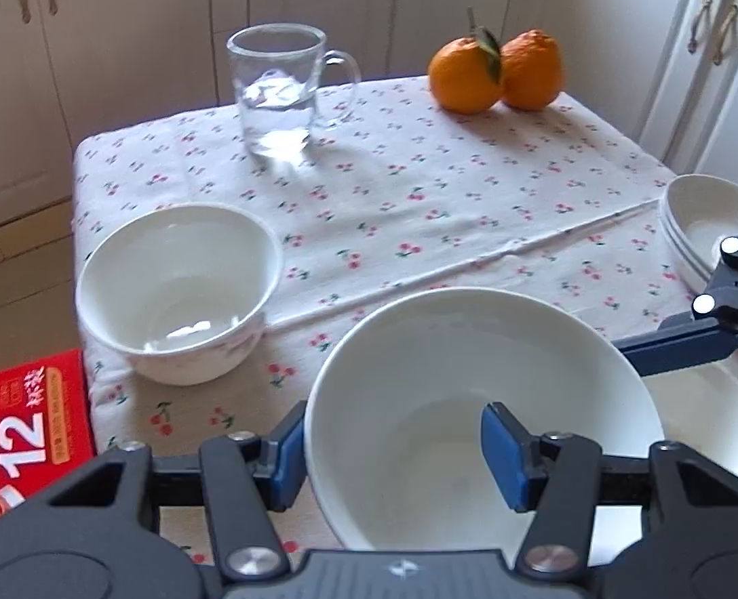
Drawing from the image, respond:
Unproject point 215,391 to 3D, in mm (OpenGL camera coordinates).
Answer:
(-83, -50, -261)

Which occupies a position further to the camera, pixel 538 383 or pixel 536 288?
pixel 536 288

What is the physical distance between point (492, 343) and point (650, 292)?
239mm

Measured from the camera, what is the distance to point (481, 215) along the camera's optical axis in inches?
14.94

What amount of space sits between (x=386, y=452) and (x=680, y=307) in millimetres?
292

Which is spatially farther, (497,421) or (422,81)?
(422,81)

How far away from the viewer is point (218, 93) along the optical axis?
43.14 inches

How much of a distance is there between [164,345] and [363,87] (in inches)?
14.60

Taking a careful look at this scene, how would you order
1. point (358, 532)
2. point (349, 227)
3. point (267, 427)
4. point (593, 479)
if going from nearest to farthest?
point (593, 479), point (358, 532), point (267, 427), point (349, 227)

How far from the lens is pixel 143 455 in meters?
0.092

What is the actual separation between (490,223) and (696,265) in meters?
0.160

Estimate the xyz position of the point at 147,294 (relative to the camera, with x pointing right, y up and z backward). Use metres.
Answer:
(-0.129, 0.003, -0.276)

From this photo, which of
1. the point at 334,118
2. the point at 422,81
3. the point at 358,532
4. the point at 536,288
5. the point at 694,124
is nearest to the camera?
the point at 358,532

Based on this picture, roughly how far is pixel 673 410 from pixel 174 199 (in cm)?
38.3

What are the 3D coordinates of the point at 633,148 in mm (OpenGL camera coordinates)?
(292, 169, -491)

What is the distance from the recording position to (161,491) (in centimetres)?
9.0

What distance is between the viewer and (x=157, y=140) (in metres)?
0.427

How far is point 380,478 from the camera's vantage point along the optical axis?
0.143 meters

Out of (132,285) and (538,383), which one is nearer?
(538,383)

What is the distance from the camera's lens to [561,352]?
160mm

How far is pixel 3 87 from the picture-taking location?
79.9 centimetres

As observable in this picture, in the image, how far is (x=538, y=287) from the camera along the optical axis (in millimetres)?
330

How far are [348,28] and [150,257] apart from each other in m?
1.068
